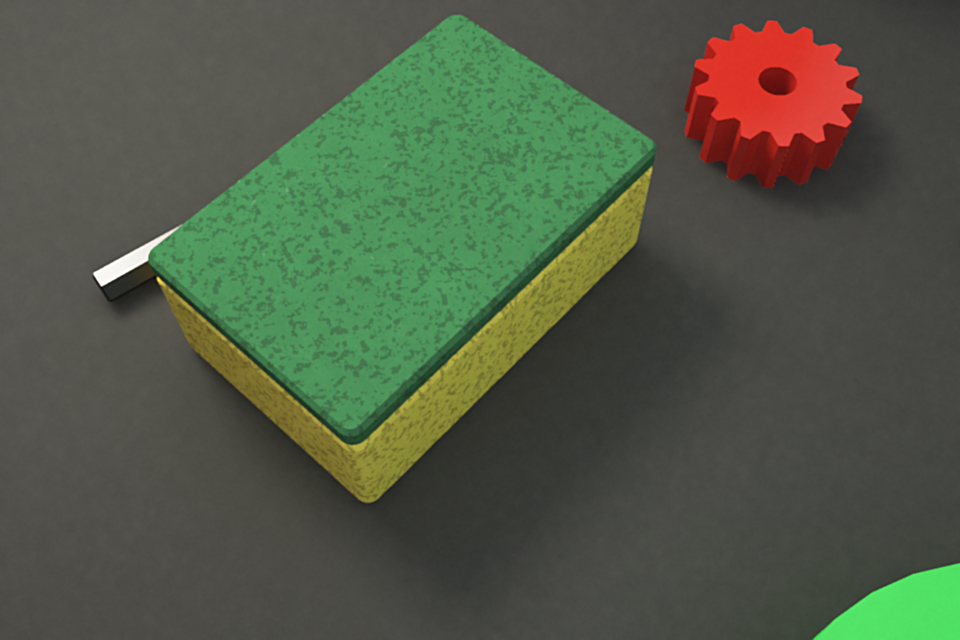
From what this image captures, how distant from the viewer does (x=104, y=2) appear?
0.299m

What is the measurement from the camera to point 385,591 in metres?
0.215

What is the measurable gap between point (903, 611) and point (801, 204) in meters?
0.110

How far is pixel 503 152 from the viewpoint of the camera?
0.737 ft

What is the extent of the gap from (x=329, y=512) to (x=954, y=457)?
0.441 feet

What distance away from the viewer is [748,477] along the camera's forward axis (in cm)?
22.7

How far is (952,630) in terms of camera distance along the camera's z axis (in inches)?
7.35

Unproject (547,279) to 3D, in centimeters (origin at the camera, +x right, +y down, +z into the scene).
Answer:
(1.4, -0.8, 22.1)

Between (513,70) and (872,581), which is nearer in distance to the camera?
(872,581)

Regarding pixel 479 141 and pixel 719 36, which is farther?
pixel 719 36

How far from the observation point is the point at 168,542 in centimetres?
22.0

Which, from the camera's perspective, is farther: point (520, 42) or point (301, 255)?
point (520, 42)

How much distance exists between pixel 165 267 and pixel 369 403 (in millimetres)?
52

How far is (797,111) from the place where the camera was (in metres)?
0.257

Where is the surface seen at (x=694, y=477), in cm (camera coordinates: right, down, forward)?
(4.6, 3.4, 22.7)

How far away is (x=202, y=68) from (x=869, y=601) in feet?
0.690

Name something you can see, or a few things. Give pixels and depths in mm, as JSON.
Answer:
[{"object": "sponge", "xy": [407, 249], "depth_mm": 212}]

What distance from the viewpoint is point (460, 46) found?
240 mm
